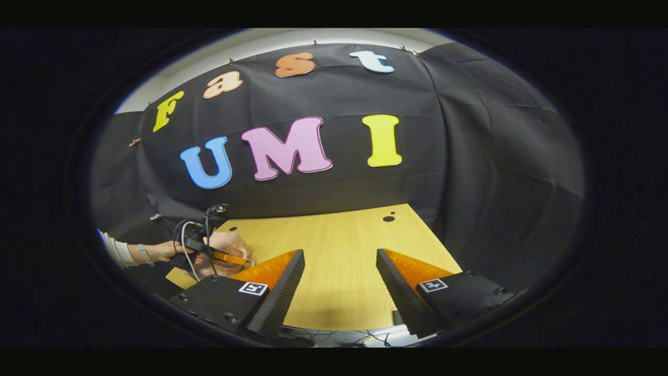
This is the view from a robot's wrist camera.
1. Determine the distance from the spot at pixel [264, 92] to the table at [339, 235].
About 0.792 m.
2. Give me the difference in range between the table at [339, 235] and the spot at pixel [235, 283], the first being farther.
About 0.565 m.
3. What's the distance from my viewpoint to the spot at pixel [240, 149]?
About 0.595 m.
4. Along the viewing direction, how far away is the spot at pixel [465, 194]?
About 0.598 m.
5. Find the distance between the spot at pixel [264, 92] and the camera.
About 0.465 m.
6. By what amount is the spot at pixel [407, 189] deeper than the spot at pixel [283, 141]?
About 0.159 m.
7. In this picture, how far from the camera is the spot at pixel [212, 203]?
About 0.732 m.
8. Distance between the spot at pixel [235, 283] and the spot at pixel [465, 194] please
About 0.923 m.
